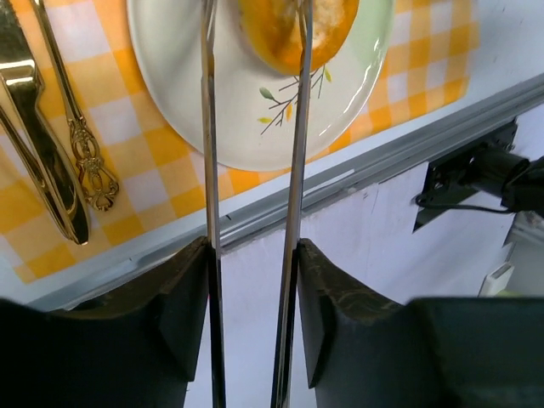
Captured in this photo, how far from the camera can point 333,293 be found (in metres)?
0.083

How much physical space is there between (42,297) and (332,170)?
0.278 metres

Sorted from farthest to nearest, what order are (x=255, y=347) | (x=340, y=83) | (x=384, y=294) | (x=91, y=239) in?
(x=384, y=294) > (x=255, y=347) > (x=340, y=83) > (x=91, y=239)

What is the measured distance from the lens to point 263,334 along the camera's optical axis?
41.5 cm

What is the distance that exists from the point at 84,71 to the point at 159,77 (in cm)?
4.1

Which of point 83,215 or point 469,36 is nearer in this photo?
point 83,215

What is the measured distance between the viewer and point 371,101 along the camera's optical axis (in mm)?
317

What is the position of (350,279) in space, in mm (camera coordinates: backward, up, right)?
(-95, -21, 24)

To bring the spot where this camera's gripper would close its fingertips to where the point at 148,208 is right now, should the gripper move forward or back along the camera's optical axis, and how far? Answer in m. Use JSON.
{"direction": "forward", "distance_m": 0.100}

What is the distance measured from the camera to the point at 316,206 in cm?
36.1

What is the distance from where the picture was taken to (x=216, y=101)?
0.764ft

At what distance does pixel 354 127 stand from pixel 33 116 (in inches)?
10.02

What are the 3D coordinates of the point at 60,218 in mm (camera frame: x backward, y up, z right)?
(-218, -8, -135)

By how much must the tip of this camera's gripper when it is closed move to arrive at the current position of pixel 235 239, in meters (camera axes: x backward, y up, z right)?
(-0.174, -0.014, -0.024)

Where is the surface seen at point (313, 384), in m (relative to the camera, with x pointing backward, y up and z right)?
(-0.104, -0.056, 0.015)

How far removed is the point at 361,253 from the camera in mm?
449

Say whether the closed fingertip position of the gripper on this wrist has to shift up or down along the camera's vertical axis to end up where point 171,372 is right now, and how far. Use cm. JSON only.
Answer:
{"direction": "down", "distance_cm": 2.9}

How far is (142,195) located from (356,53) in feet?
0.682

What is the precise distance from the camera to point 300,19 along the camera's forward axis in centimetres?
19.7

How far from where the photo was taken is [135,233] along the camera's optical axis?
25.3 centimetres

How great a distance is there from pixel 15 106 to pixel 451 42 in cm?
37.0

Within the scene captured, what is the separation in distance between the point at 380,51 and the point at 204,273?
255 mm

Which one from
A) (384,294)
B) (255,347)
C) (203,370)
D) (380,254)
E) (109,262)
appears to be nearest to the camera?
(109,262)

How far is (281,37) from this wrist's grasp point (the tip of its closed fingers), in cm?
12.9

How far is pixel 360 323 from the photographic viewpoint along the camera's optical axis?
0.050m

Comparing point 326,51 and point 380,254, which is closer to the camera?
point 326,51

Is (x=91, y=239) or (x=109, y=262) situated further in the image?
(x=109, y=262)
